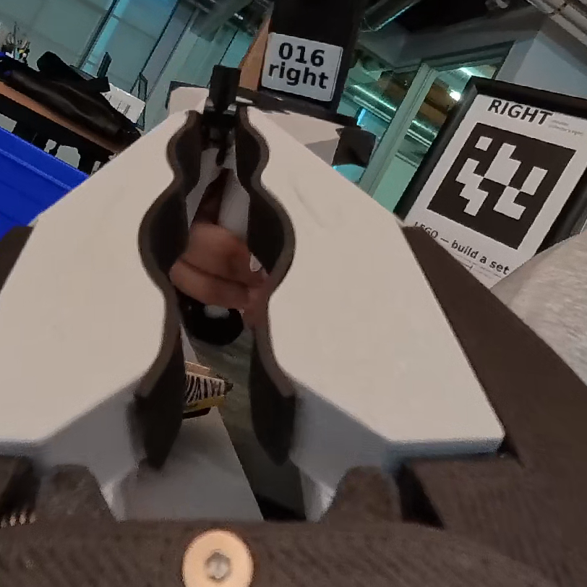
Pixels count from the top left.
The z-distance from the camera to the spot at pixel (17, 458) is 6.5 centimeters.
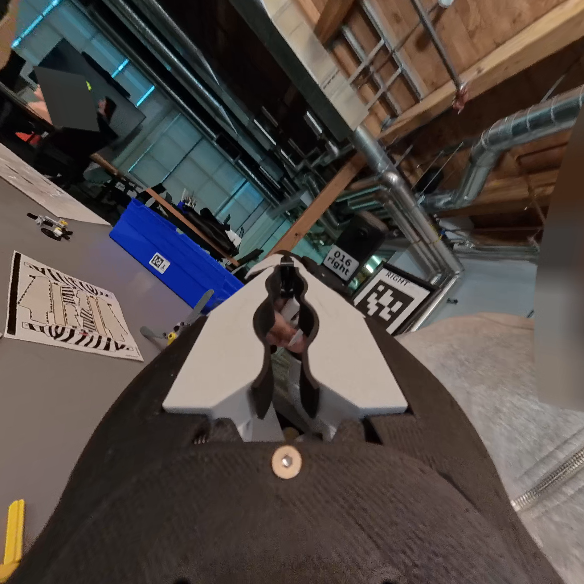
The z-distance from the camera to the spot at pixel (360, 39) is 261.4 centimeters.
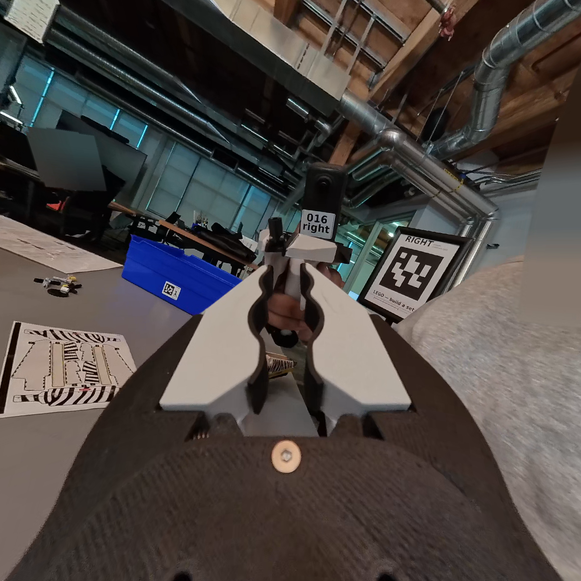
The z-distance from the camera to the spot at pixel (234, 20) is 207.7 centimeters.
